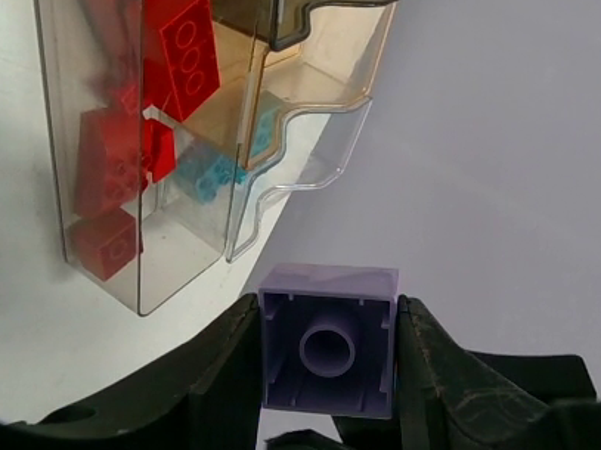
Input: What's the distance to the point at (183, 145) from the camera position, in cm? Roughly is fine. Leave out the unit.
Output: 37
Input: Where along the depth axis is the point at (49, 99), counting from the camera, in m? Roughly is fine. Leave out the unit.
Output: 0.29
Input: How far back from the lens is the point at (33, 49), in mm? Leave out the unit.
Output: 266
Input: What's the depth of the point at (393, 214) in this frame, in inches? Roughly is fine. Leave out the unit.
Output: 25
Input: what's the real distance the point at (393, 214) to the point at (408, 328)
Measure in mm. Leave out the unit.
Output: 532
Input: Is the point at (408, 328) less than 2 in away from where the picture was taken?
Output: no
